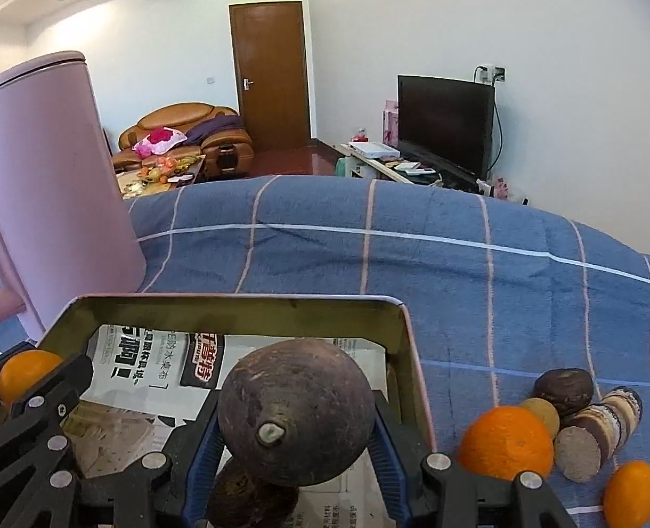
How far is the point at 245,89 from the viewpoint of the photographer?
3.517 metres

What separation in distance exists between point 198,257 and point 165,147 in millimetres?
3033

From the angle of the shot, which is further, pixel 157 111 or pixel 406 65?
pixel 157 111

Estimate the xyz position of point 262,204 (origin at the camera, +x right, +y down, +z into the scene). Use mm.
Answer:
(-49, -48, 259)

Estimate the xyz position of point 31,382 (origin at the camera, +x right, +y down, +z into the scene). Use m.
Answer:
(-0.121, 0.044, 0.088)

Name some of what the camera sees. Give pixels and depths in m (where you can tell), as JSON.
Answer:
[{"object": "small orange fruit", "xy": [631, 497]}, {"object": "brown door", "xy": [271, 74], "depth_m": 3.525}, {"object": "dark television", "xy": [447, 124], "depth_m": 1.463}, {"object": "sliced brownish roll", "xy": [601, 433]}, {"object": "blue cloth", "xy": [476, 287], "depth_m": 0.209}, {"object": "round dark purple fruit", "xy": [295, 420], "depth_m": 0.075}]

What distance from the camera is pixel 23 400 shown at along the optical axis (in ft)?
0.235

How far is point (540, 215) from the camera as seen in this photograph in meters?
0.225

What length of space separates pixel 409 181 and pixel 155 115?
2.986m

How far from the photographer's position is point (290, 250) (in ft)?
0.798

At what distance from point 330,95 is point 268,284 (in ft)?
11.784

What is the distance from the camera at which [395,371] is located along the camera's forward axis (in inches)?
6.78

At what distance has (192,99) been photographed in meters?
3.342

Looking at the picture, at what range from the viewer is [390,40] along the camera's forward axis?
1.961 metres

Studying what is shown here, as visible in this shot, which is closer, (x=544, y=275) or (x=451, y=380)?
(x=451, y=380)

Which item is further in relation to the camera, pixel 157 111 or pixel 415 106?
pixel 157 111

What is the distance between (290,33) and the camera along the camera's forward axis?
3.328 meters

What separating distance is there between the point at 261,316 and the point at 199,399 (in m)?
0.057
